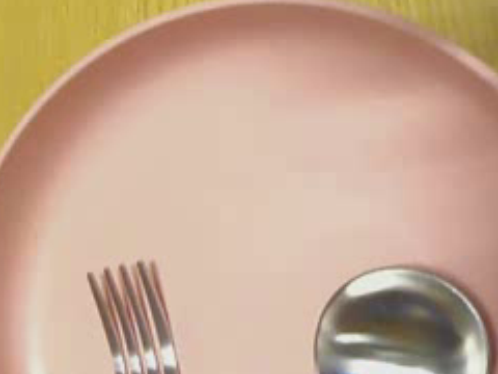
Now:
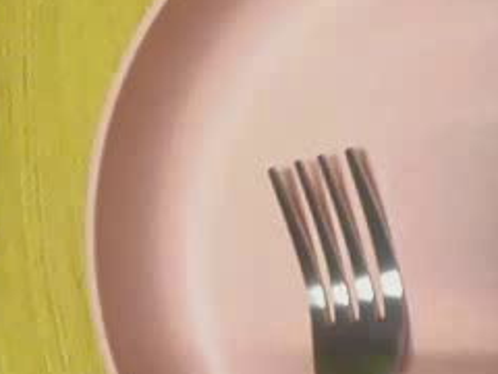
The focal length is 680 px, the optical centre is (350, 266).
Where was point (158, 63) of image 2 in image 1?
[10, 191]
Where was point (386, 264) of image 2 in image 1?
[169, 348]
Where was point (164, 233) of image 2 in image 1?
[15, 322]
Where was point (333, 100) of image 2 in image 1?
[133, 223]
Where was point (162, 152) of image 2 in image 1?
[14, 259]
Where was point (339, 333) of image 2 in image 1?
out of view
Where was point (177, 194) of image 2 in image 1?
[25, 292]
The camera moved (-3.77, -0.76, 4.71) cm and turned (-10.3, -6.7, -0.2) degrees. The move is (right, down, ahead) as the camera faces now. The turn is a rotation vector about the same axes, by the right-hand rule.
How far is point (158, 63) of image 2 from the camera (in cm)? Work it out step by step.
Match in image 1: (10, 191)
Lens distortion: too large to triangulate
Depth ≈ 14.7 cm
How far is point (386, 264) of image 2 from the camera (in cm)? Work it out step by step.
Match in image 1: (169, 348)
Lens distortion: too large to triangulate
Depth ≈ 15.1 cm
